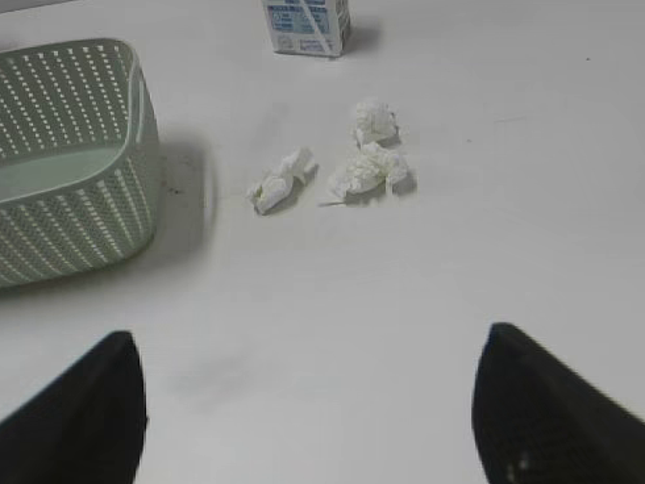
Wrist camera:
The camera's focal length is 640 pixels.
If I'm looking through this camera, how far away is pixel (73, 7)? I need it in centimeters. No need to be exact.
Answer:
66cm
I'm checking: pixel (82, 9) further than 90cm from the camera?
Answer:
No
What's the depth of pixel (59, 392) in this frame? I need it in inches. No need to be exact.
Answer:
4in
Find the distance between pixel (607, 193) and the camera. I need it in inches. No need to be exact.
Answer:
16in
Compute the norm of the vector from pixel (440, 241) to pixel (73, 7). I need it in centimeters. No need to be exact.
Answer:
47cm
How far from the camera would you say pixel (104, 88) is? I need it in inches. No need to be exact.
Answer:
19in
